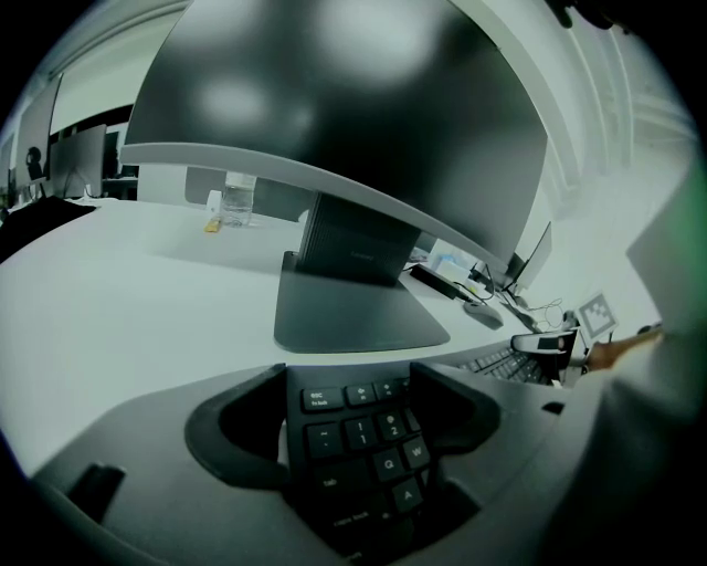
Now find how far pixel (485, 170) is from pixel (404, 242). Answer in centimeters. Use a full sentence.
Pixel (404, 242) and pixel (485, 170) sit about 14.7 cm from each other.
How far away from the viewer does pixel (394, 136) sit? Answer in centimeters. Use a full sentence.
From the viewpoint of this photo, pixel (394, 136) is 11.0 cm away.
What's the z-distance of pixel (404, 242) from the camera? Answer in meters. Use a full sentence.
From the viewpoint of this photo, pixel (404, 242) is 0.246 m away.
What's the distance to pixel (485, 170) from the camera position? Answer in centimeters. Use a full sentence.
The distance from the camera to pixel (485, 170) is 14.7 cm.
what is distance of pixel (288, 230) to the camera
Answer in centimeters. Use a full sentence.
The estimated depth of pixel (288, 230) from the camera is 40.9 cm.
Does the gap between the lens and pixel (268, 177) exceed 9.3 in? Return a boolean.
False
